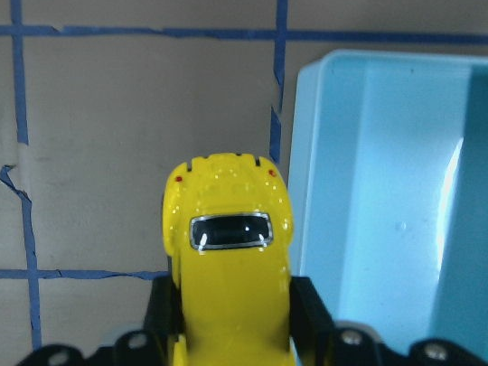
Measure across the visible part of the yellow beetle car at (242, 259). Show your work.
True size ≈ 4.0 cm
Endpoints: (171, 260), (288, 259)
Size in the image = √((288 − 171)² + (260 − 259)²) = 117 px
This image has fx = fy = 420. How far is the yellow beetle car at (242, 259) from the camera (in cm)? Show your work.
Distance from the camera = focal length × true size ÷ size in the image = 420 × 4.0 ÷ 117 = 14.4 cm
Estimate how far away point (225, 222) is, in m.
0.14
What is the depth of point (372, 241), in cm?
41.2
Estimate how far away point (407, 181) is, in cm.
40.0
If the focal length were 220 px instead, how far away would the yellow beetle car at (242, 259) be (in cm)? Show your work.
Distance from the camera = focal length × true size ÷ size in the image = 220 × 4.0 ÷ 117 = 7.5 cm
